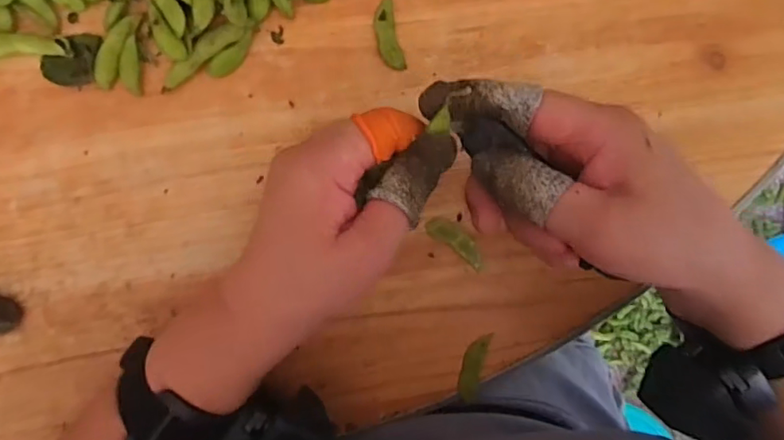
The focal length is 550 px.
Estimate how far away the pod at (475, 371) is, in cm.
33.3
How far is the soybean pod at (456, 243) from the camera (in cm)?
32.6
